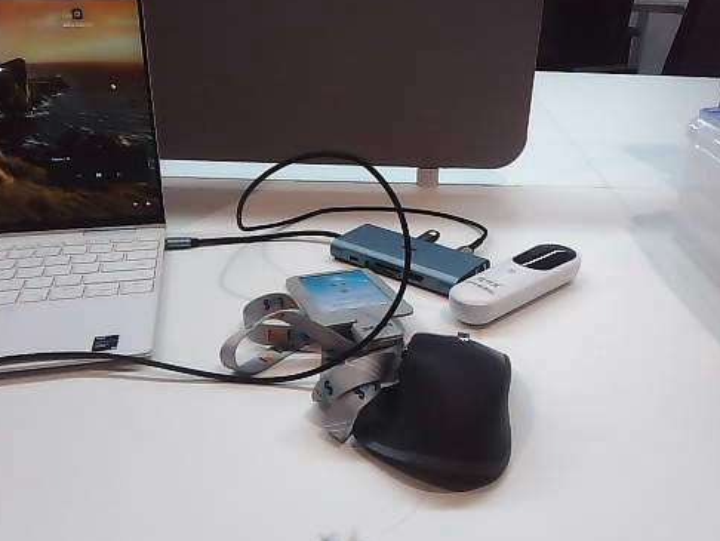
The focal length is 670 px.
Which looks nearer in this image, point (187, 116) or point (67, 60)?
point (67, 60)

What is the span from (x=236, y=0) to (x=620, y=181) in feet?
1.476

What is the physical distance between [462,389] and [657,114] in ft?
2.928

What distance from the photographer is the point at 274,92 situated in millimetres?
696

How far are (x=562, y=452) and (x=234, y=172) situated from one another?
0.529m

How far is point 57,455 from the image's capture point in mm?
347

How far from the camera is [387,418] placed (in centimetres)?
34.2

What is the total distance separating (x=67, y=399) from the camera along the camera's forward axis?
0.389m

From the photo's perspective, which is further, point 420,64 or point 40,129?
point 420,64

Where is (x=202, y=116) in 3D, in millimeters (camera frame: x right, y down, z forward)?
(-161, -157, 710)

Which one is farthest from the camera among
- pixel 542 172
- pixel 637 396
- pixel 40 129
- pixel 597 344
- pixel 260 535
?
pixel 542 172

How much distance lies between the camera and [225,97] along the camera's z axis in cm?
70.0

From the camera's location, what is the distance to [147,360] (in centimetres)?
41.5

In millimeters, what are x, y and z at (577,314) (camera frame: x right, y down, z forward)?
(156, 32, 476)

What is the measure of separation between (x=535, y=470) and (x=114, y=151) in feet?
1.457

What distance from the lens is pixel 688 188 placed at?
578 mm

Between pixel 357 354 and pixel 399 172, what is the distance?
1.315 feet

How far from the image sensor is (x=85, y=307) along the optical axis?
0.470m

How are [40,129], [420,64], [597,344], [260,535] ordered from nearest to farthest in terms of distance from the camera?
[260,535]
[597,344]
[40,129]
[420,64]

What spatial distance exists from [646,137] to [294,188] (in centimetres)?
52.3

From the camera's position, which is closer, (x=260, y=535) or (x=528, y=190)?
(x=260, y=535)

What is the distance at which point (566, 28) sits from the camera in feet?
9.885

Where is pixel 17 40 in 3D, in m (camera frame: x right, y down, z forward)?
(-0.278, -0.186, 0.576)
